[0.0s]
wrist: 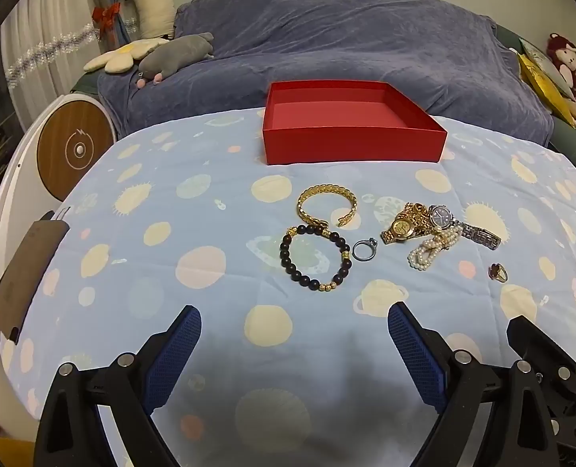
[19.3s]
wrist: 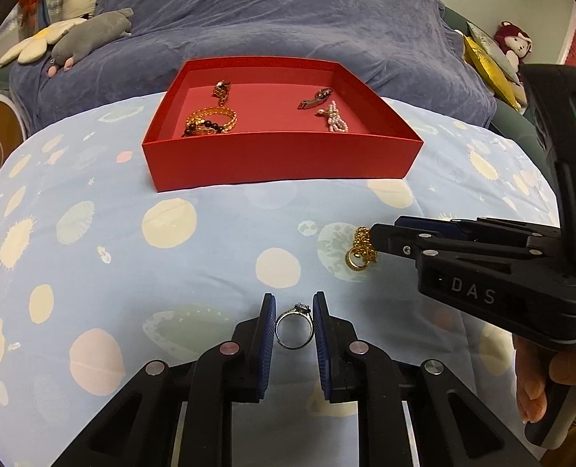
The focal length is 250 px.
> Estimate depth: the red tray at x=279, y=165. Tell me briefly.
Maybe 0.19 metres.
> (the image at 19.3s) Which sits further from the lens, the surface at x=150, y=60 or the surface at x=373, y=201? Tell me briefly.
The surface at x=150, y=60 is more distant.
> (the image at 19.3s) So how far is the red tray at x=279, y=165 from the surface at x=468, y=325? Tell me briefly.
My estimate is 0.20 metres.
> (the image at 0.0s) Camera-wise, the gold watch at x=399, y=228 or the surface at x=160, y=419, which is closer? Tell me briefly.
I'd say the surface at x=160, y=419.
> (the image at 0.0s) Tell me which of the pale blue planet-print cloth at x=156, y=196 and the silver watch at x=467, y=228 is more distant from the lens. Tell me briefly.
That's the pale blue planet-print cloth.
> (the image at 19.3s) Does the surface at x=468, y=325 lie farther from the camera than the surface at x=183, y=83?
no
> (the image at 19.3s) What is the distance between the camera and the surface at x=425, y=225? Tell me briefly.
I'd say 0.15 metres.
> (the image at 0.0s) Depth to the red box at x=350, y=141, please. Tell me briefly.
Roughly 0.27 metres.
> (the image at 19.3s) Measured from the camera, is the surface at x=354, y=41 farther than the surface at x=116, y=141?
yes
